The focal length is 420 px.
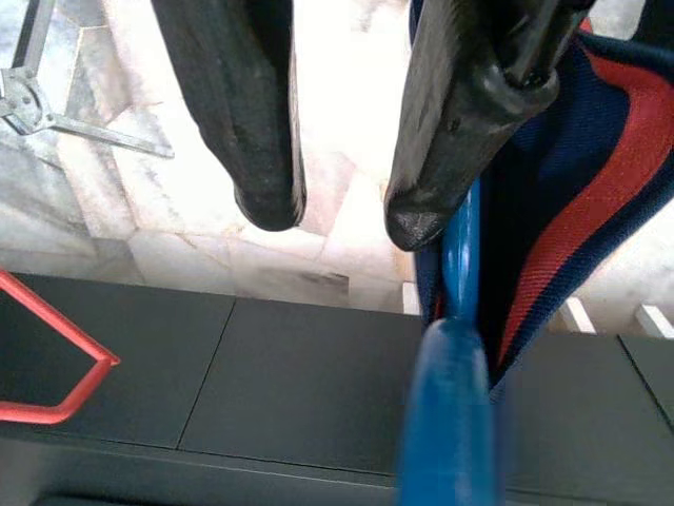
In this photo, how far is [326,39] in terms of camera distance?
74.1 centimetres

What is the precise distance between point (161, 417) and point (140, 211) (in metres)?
0.57

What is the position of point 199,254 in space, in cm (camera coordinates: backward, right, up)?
(-106.3, -34.8, 0.7)

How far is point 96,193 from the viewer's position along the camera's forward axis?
99.3cm

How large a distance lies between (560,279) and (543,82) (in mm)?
44

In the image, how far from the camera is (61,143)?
0.93 meters

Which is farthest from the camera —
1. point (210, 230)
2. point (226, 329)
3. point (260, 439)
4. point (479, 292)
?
point (210, 230)

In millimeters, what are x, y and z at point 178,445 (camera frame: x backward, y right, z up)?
(-574, -219, -260)

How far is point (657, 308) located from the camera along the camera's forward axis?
1.03 m

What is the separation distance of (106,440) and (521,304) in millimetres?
645

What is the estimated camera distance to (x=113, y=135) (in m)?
0.77

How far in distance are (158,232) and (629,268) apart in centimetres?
113.3

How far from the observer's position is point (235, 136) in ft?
0.20

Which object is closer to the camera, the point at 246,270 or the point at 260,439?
the point at 260,439

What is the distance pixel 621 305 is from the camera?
40.73 inches

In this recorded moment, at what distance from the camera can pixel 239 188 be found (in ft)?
0.25

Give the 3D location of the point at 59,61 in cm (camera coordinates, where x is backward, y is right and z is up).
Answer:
(-83.0, -55.4, 39.0)

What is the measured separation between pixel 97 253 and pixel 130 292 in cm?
35.6

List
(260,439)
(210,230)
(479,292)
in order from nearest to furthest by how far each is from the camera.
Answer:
(479,292) → (260,439) → (210,230)

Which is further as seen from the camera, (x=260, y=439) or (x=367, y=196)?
(x=367, y=196)

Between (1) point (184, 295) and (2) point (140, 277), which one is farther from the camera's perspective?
(2) point (140, 277)

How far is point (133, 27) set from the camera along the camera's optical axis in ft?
2.56

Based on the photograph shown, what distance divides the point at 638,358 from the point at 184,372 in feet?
2.65
